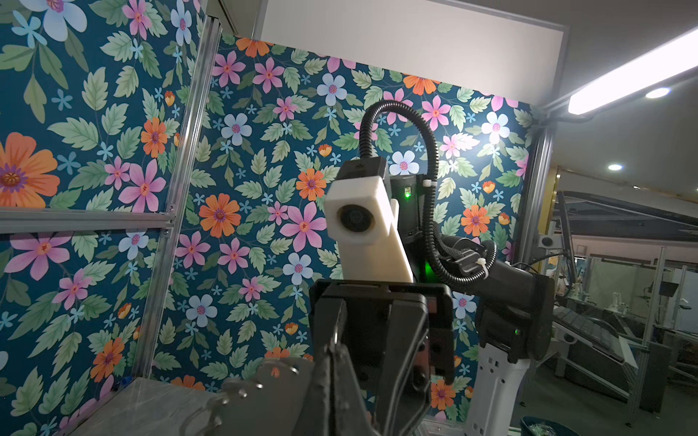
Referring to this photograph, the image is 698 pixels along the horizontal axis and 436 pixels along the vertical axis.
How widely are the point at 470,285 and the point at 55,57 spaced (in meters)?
0.638

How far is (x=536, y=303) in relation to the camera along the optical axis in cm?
37.4

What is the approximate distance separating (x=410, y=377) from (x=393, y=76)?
77.2 cm

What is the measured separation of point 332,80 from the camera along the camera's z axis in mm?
723

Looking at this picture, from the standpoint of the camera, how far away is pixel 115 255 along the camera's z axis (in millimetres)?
544

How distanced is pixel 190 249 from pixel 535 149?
1056 millimetres

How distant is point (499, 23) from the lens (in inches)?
29.88

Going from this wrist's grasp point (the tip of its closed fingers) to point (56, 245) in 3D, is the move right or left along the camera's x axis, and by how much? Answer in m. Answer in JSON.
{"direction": "left", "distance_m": 0.478}

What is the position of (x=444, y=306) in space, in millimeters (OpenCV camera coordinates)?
(75, 55, 167)

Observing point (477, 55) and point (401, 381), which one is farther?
point (477, 55)

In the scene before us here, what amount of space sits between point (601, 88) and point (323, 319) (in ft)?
2.719

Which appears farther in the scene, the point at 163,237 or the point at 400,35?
the point at 400,35

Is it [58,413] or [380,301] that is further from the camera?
[58,413]

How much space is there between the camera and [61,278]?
0.438m

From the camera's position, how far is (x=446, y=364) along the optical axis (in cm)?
17.1

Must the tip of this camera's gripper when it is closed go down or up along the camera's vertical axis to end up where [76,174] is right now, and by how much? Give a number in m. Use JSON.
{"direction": "up", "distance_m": 0.127}

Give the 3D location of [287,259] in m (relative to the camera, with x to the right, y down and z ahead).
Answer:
(-0.140, 0.107, 0.720)

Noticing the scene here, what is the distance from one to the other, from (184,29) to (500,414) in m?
1.002

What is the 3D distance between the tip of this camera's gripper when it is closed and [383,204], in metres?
0.081

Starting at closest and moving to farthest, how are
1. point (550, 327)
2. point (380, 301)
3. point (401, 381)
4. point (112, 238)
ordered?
point (401, 381)
point (380, 301)
point (550, 327)
point (112, 238)

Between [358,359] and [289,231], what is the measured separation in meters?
0.566

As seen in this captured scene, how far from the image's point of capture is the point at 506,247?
2.444 ft

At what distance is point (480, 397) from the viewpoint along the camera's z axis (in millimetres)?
415

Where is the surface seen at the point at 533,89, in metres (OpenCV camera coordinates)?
(0.621, -0.382, 0.759)

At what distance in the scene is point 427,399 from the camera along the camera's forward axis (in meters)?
0.153

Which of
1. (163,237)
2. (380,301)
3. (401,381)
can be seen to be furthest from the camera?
(163,237)

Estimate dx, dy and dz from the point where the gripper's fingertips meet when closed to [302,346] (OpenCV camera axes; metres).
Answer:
(-0.094, 0.296, 0.630)
